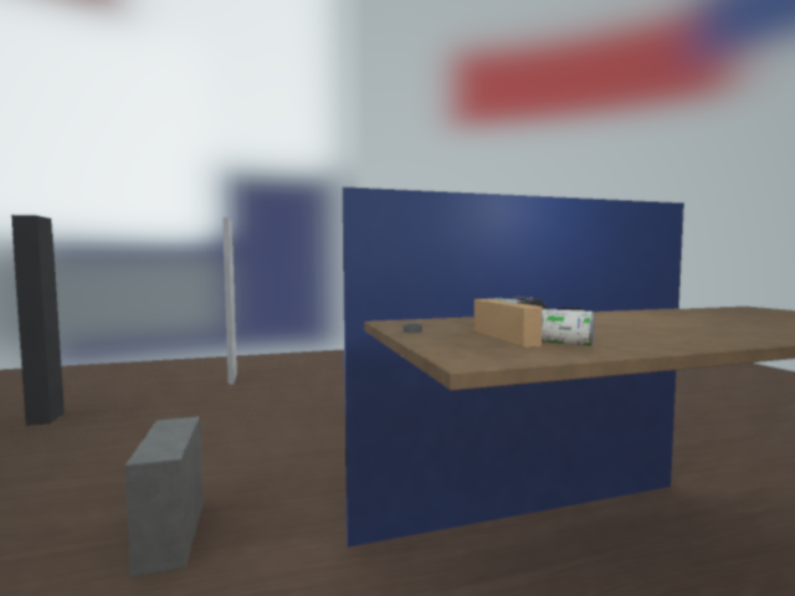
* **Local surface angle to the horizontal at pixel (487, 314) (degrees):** 90
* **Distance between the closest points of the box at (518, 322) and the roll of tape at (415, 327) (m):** 0.137
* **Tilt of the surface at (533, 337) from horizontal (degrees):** 90
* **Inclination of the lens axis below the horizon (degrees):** 4
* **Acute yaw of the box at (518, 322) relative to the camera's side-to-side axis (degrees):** 74
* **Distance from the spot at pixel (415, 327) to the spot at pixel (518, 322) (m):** 0.279
